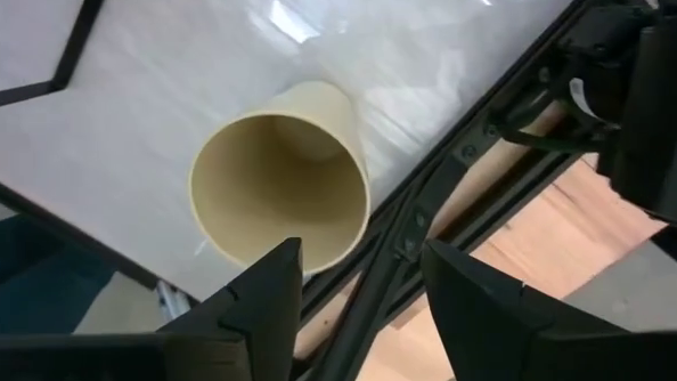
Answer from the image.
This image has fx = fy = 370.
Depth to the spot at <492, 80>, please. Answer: 26.0 centimetres.
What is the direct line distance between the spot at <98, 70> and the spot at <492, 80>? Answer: 28.4 centimetres.
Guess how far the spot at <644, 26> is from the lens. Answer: 16.5 centimetres.
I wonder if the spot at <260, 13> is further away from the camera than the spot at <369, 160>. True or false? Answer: False.
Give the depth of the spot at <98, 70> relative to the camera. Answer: 26.8 centimetres.
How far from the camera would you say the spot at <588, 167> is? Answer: 28.2 centimetres.
